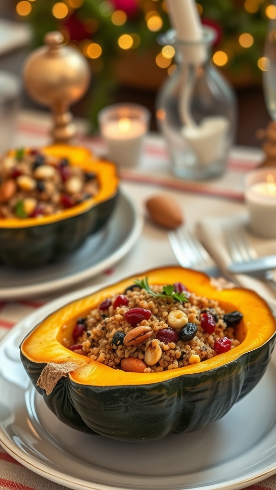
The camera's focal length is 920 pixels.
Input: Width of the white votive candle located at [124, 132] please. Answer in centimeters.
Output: 5.8 cm
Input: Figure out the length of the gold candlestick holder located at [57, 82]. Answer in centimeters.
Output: 9.8 cm
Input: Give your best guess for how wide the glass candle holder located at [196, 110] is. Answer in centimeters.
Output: 7.0 cm
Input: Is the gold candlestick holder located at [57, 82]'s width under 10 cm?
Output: yes
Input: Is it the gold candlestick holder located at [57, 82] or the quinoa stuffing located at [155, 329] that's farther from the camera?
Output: the gold candlestick holder
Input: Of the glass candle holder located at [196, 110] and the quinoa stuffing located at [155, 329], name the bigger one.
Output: the glass candle holder
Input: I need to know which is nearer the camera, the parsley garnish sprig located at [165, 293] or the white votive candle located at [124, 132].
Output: the parsley garnish sprig
